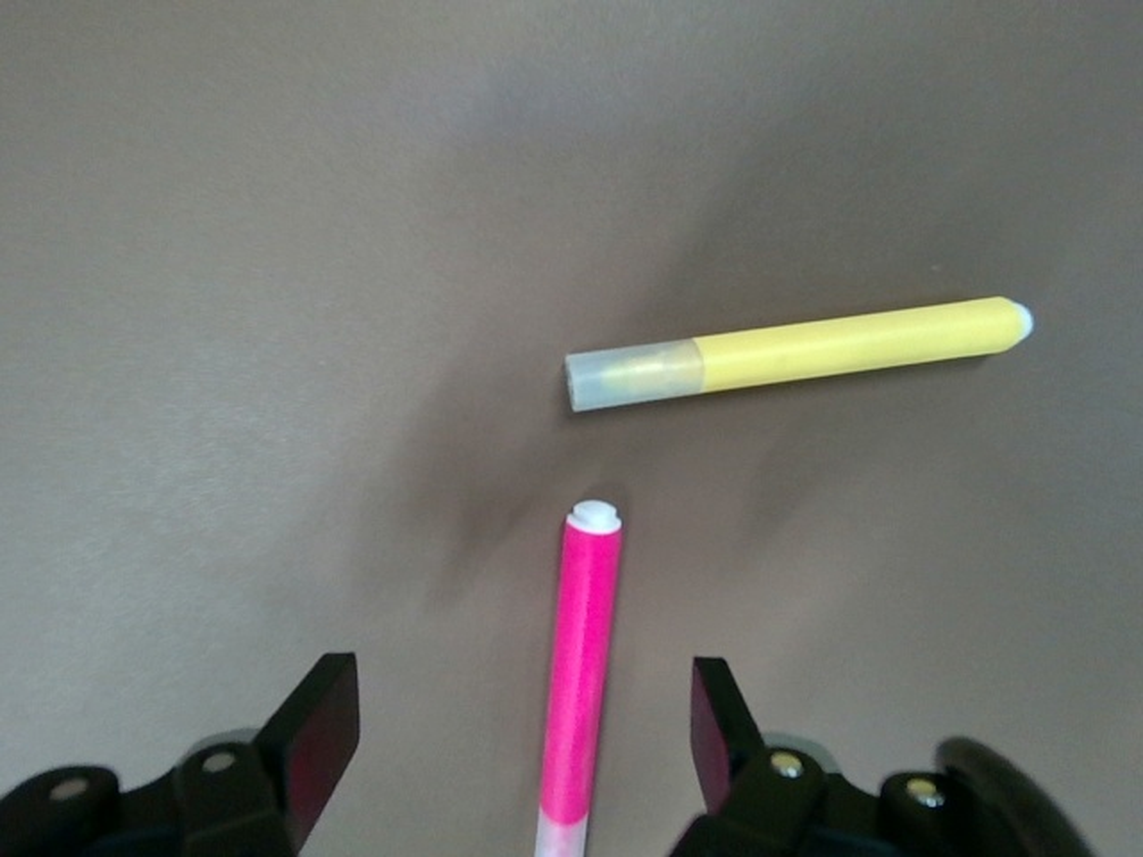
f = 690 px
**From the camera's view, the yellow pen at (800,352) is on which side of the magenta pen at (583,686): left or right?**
right

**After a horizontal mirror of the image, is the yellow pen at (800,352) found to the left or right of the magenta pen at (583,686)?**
left

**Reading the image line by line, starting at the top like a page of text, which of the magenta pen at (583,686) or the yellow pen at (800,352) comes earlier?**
the yellow pen

